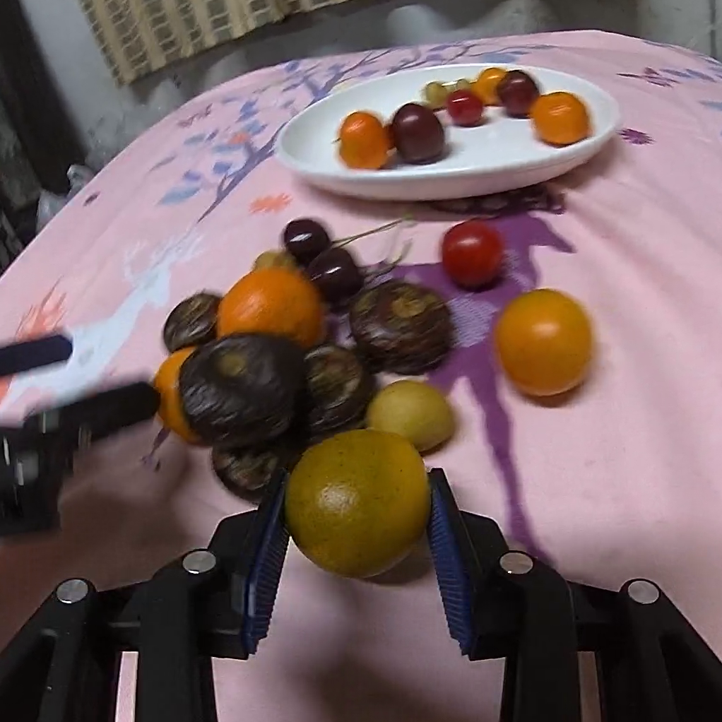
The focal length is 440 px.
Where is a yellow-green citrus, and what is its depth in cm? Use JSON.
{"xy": [357, 503], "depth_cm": 10.0}
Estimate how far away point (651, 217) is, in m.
0.173
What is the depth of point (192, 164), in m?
0.412
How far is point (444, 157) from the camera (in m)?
0.268
